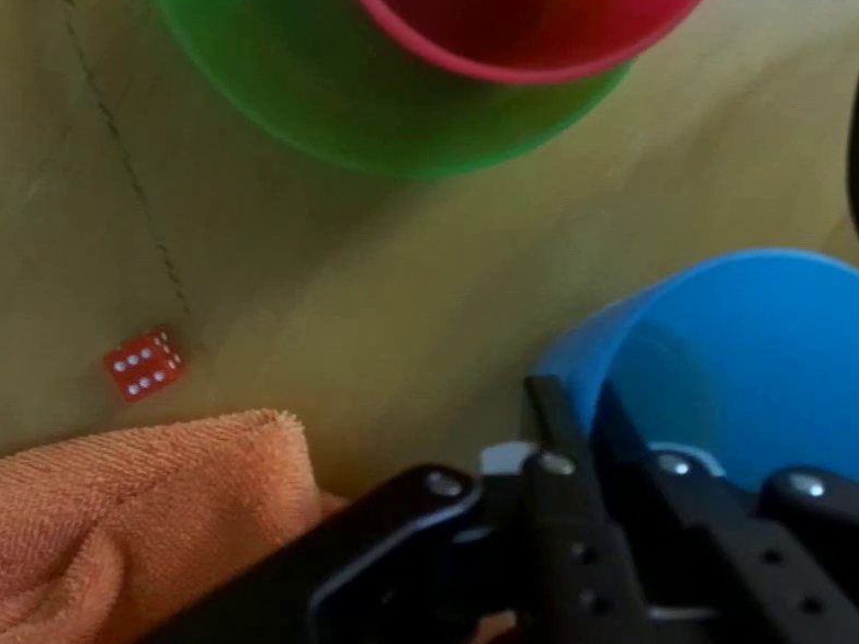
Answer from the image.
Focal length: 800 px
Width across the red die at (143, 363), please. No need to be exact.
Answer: 19 mm
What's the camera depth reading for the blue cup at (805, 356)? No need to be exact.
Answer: 187 mm
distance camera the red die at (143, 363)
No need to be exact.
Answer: 220 mm
